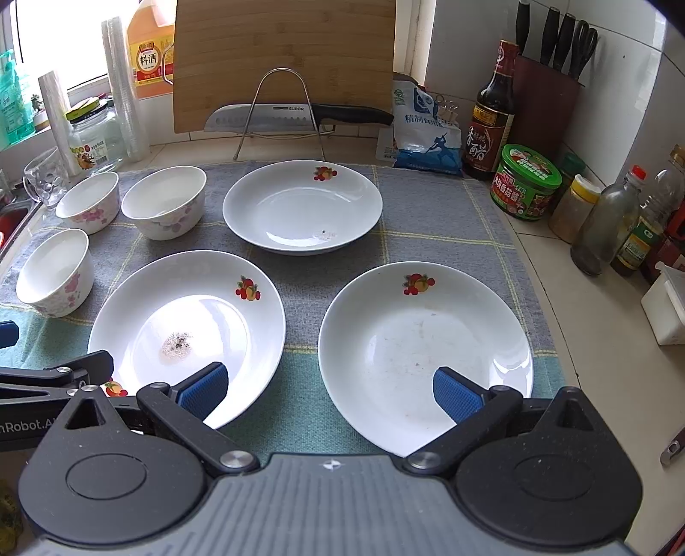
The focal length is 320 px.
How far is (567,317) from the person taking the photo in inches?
11.91

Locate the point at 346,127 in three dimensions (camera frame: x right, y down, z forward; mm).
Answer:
(29, -310, 537)

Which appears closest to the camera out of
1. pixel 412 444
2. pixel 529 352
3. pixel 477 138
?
pixel 412 444

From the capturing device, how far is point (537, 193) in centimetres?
37.2

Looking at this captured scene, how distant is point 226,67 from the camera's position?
1.279 ft

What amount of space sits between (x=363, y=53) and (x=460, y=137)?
0.690 feet

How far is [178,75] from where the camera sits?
0.386 meters

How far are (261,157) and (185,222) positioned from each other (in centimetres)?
21.6

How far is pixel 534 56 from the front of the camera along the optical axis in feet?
1.170

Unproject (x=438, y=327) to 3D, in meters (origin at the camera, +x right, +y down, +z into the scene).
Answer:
(0.099, 0.031, 0.282)

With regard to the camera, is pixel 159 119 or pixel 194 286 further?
pixel 159 119

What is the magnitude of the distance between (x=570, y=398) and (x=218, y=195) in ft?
1.444

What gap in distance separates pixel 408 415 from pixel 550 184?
14.72 inches

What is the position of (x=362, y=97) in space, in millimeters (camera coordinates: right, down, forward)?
(49, -311, 436)

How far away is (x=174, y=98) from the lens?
1.335 ft

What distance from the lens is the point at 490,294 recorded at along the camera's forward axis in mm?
275

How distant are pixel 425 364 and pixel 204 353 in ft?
0.624

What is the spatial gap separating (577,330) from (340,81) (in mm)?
484

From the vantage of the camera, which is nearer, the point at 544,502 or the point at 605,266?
the point at 544,502

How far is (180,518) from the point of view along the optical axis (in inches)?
1.44

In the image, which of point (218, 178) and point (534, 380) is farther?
point (218, 178)

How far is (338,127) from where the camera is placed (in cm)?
53.6

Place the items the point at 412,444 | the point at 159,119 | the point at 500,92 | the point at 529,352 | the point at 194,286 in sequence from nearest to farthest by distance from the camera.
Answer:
1. the point at 412,444
2. the point at 529,352
3. the point at 194,286
4. the point at 500,92
5. the point at 159,119
